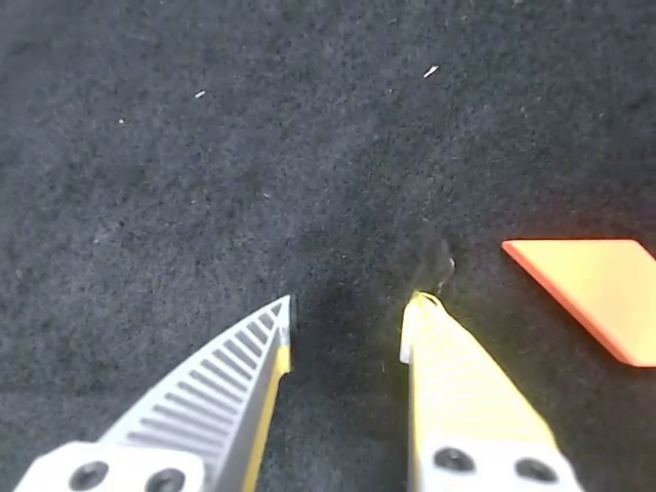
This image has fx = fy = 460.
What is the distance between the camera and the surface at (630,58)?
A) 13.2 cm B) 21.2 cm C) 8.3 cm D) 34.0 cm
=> A)
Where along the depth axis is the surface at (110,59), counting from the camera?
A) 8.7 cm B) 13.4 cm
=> B)
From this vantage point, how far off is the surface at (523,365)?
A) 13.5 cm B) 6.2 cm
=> A)
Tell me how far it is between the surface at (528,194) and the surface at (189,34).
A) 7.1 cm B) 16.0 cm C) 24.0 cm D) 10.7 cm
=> D)
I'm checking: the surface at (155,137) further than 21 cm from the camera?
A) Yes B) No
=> B)
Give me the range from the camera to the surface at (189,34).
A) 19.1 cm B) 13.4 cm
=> B)
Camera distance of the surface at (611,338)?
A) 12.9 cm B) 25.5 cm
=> A)
